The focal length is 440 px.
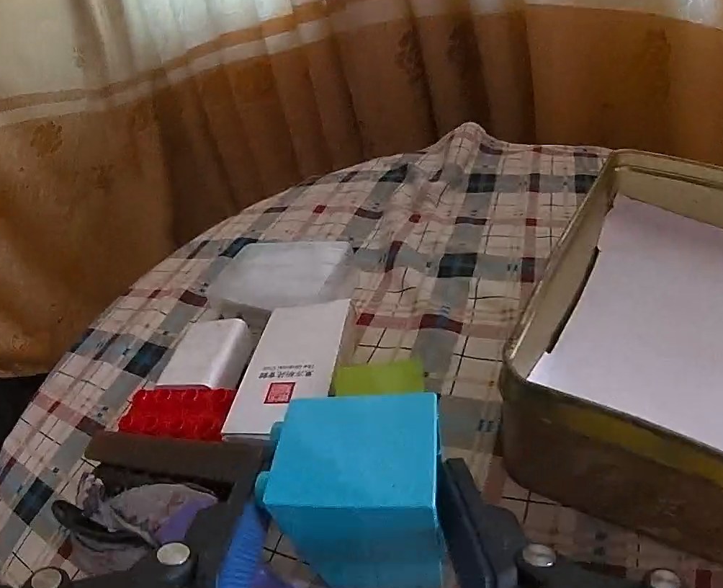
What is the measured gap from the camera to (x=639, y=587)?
0.189 feet

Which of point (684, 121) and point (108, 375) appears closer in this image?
point (108, 375)

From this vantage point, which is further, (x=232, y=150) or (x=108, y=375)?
(x=232, y=150)

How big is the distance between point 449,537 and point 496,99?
509mm

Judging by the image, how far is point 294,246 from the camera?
0.845ft

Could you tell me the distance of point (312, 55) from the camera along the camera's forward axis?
0.611 meters

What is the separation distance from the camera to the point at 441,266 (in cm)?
25.2

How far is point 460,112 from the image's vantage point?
54.1 cm

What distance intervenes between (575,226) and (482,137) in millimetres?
212

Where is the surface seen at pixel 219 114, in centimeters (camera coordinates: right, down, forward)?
(-32.0, -42.1, 92.8)

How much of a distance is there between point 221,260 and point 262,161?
0.652 metres

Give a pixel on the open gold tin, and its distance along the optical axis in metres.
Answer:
(672, 493), 0.092 metres

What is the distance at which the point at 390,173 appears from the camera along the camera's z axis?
35.5 cm

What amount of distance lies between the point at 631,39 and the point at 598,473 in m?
0.449

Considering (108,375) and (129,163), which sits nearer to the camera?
(108,375)

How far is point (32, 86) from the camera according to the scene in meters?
0.720

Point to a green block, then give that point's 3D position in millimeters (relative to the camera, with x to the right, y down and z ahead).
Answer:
(376, 378), at (6, 30, 154)

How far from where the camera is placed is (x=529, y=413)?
0.381ft

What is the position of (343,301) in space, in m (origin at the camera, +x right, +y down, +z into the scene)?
(-0.008, 0.003, 0.204)

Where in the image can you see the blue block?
(358, 479)
